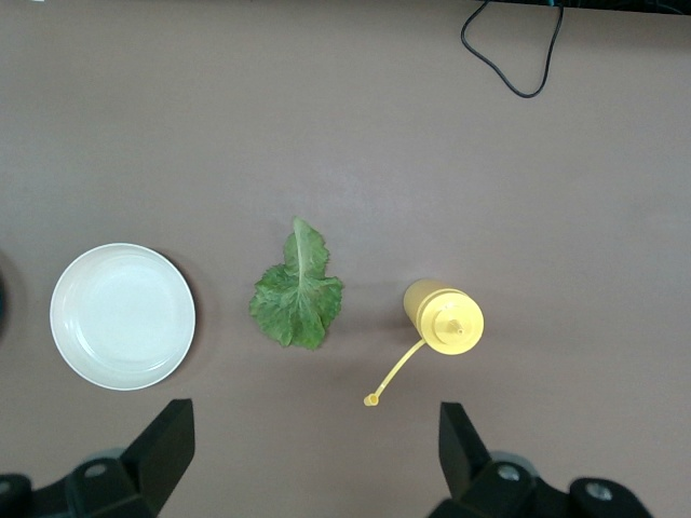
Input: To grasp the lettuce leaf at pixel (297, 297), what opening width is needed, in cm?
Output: ~11.2 centimetres
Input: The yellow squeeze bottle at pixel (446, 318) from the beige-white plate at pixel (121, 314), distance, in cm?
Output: ~44.3 centimetres
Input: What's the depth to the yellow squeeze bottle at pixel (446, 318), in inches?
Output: ~15.7 inches
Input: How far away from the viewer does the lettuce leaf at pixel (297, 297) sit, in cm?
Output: ~55.6 centimetres
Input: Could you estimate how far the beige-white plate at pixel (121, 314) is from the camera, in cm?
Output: ~57.3 centimetres
